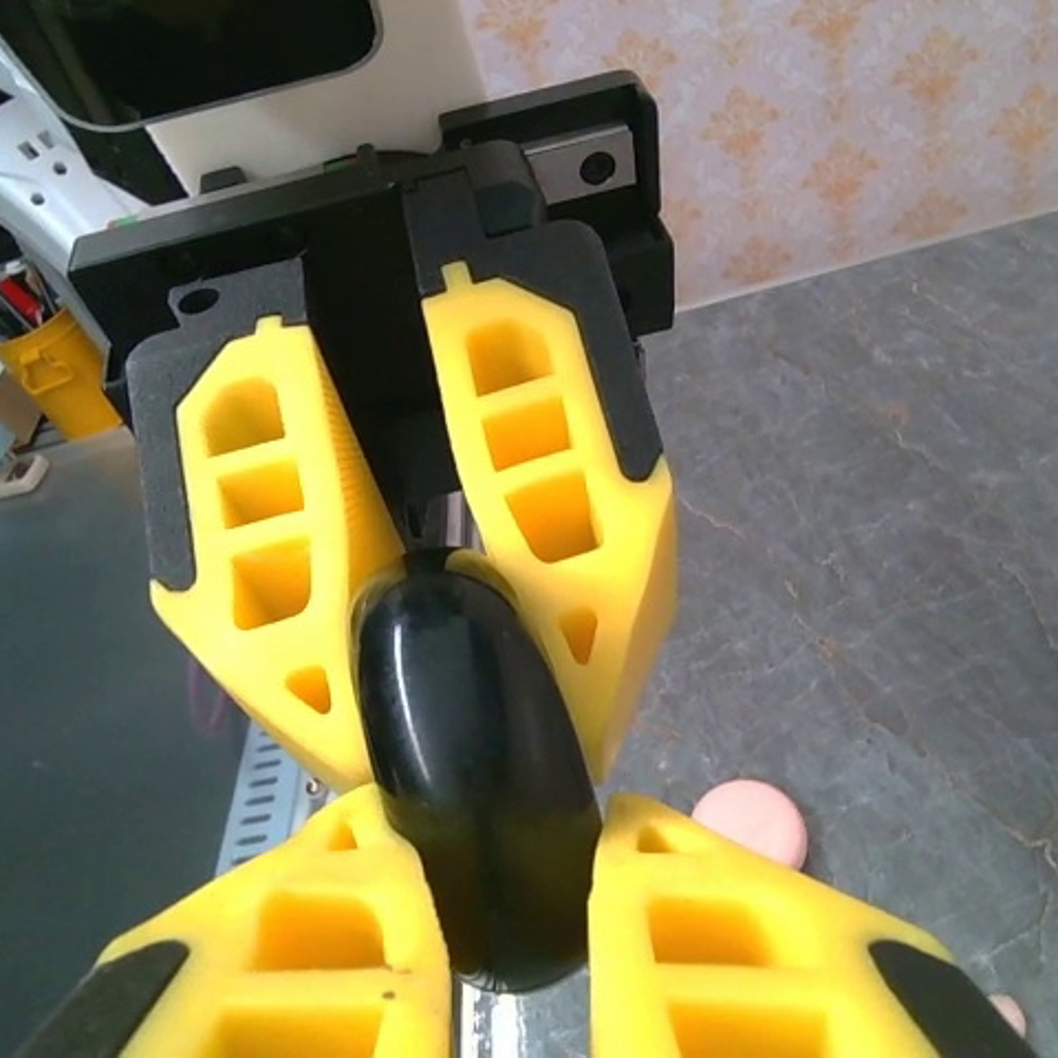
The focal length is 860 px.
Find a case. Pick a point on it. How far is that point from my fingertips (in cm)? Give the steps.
Where the fingertips would meet: at (528, 845), depth ≈ 9.3 cm
Case: at (474, 772), depth ≈ 7.9 cm
Forward = object depth - fingertip depth = 7.9 - 9.3 = -1.4 cm
Right of the fingertips ≈ -0.5 cm
Down from the fingertips ≈ -1.2 cm
Straight-line distance = sqrt(forward^2 + right^2 + down^2) = sqrt((-1.4)^2 + (-0.5)^2 + (-1.2)^2) = 1.9 cm
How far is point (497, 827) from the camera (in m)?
0.08
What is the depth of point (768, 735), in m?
0.41
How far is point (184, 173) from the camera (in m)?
0.14
